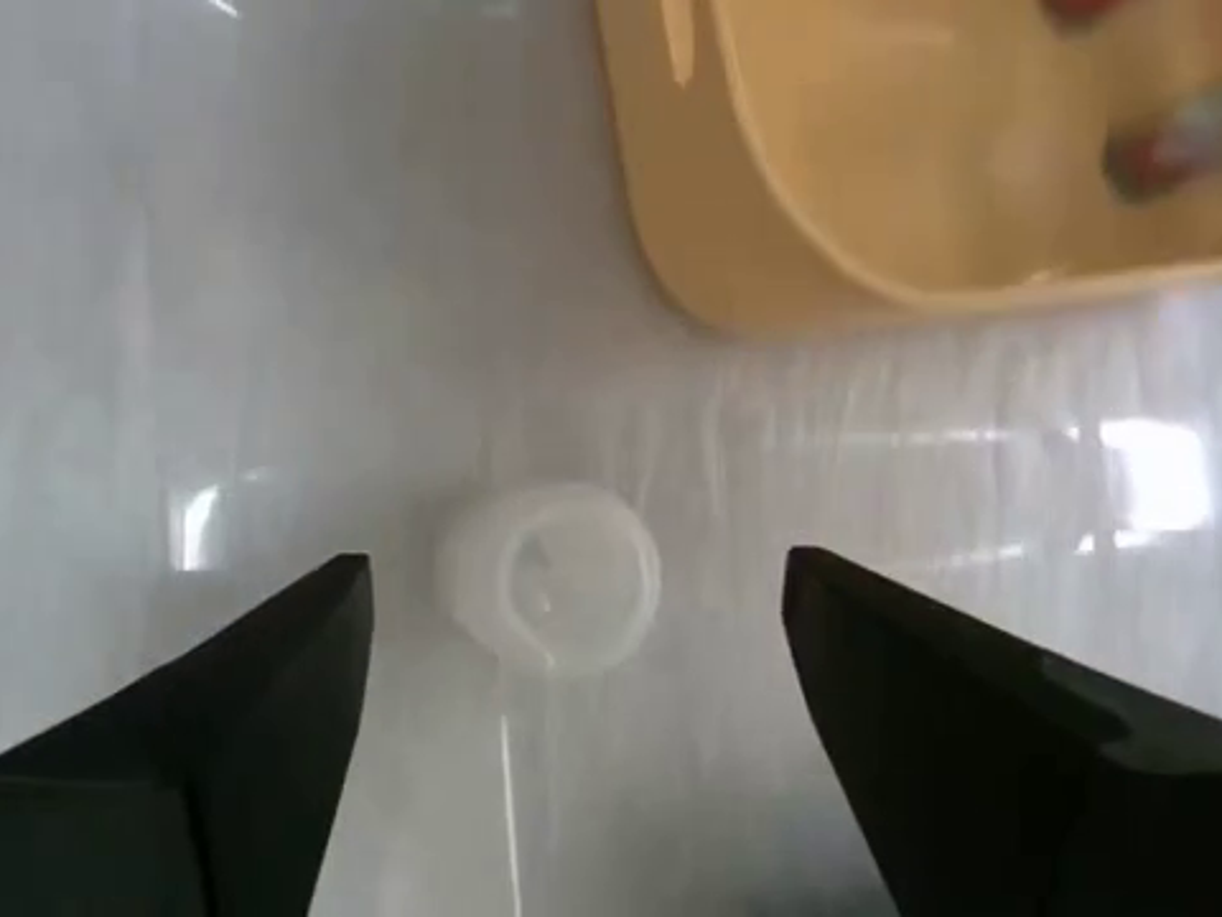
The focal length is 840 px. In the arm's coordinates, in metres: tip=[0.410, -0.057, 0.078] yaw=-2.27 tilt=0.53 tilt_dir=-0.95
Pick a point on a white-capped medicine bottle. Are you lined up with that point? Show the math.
White-capped medicine bottle: pixel (551, 579)
Going straight down, the gripper lands at: (511, 593)
Offset right in the image ≈ 0.009 m
Offset up in the image ≈ 0.003 m
Image right, in the arm's axes = (cos(yaw), sin(yaw)) = (cos(-2.27), sin(-2.27)) = (-0.644, -0.765)
Image up, in the arm's axes = (-sin(yaw), cos(yaw)) = (0.765, -0.644)
Move = offset right × image right + offset up × image up = 0.009 × (-0.644, -0.765) + 0.003 × (0.765, -0.644) = (-0.004, -0.009) m
Goal = tip + move = (0.410, -0.057) + (-0.004, -0.009) = (0.406, -0.066) m
Distance to move = √((-0.004)² + (-0.009)²) = 0.010 m
Lined up (within 0.02 m)? 0.010 < 0.02, so yes
